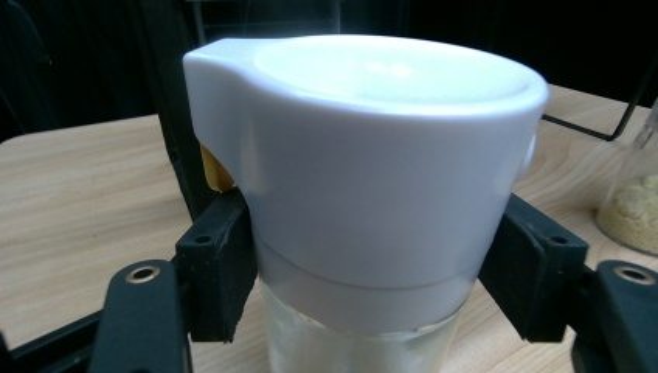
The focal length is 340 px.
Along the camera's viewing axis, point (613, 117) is 0.463 metres out.
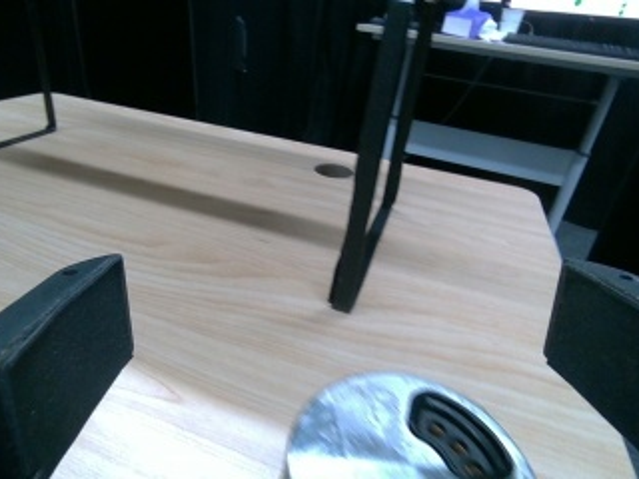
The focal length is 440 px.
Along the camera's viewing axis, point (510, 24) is 1.592 metres out.
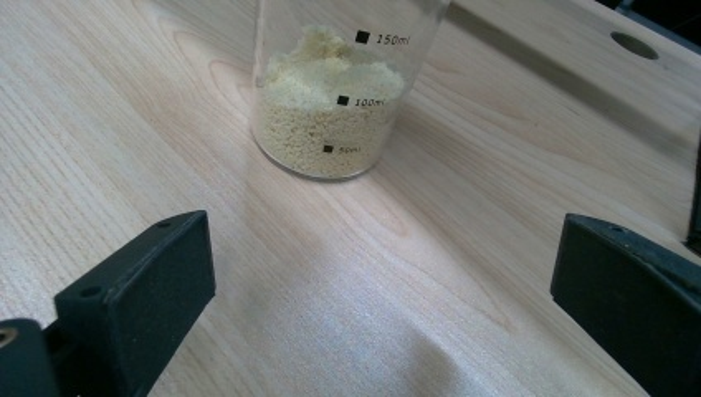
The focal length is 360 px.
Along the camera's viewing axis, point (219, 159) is 0.139 metres out.
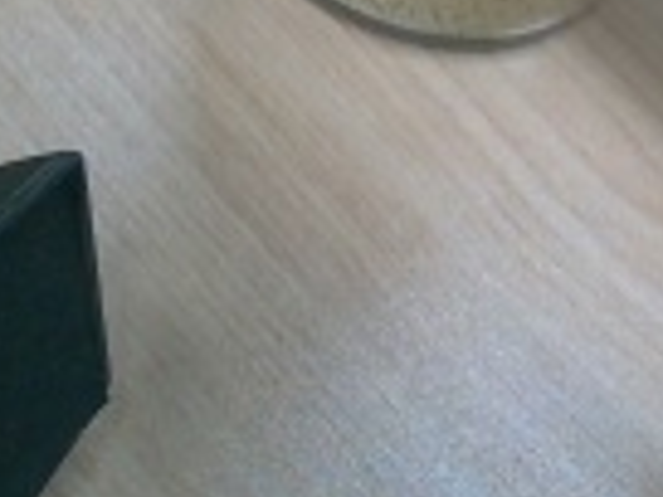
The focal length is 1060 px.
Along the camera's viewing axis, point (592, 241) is 0.126 metres out.
